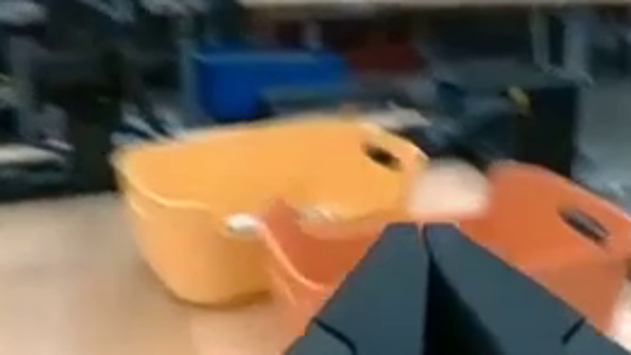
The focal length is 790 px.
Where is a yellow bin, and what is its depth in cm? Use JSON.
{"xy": [320, 163], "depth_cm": 65.1}
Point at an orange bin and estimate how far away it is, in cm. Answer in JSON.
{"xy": [550, 225], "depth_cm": 52.2}
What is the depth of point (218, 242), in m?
0.495
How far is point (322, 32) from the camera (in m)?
3.377
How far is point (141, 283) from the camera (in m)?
0.546
